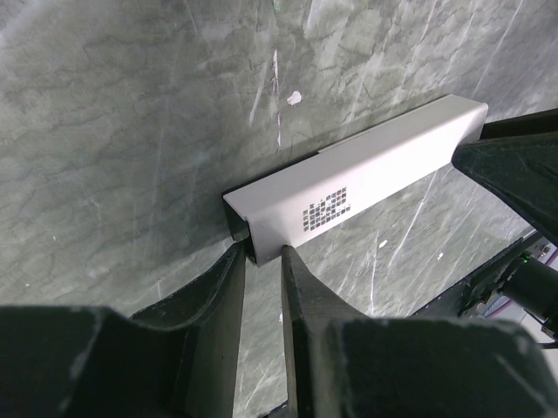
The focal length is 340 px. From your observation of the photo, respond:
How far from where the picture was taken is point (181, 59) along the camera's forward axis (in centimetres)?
11.1

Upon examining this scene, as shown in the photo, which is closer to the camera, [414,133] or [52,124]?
[52,124]

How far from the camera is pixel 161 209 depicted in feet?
0.44

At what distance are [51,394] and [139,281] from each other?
4.85 inches

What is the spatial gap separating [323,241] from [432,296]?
0.726 ft

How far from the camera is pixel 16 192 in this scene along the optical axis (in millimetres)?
104

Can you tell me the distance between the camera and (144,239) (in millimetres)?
136

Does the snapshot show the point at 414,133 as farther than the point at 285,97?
Yes

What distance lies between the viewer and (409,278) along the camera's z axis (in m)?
0.30

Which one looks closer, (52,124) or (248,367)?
(52,124)

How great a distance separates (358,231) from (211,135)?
125 millimetres

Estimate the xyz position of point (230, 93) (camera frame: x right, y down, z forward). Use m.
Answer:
(-0.017, -0.044, 0.126)

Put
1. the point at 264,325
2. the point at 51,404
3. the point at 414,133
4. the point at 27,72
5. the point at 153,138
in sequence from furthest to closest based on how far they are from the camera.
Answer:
the point at 264,325 → the point at 414,133 → the point at 153,138 → the point at 27,72 → the point at 51,404

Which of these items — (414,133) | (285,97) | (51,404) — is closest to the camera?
(51,404)

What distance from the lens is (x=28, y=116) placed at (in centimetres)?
9.6

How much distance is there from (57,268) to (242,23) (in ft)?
0.36

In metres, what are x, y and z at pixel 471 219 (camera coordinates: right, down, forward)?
(0.180, 0.007, 0.315)

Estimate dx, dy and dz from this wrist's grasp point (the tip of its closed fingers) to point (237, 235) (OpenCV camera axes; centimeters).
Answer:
(-1.2, -0.7, 0.4)

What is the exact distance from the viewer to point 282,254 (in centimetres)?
13.0

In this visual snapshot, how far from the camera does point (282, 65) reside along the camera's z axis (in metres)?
0.13

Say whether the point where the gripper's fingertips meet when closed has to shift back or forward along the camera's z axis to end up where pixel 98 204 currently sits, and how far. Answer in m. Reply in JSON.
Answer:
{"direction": "back", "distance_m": 0.030}

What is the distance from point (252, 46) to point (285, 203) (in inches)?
2.31

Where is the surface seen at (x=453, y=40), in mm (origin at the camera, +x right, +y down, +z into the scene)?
(94, -91, 180)

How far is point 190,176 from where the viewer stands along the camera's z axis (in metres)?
0.13

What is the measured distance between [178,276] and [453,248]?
0.28 metres

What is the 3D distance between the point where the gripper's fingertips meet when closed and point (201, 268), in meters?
0.03

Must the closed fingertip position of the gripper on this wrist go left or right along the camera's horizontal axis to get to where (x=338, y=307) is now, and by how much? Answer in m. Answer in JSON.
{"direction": "right", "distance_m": 0.020}
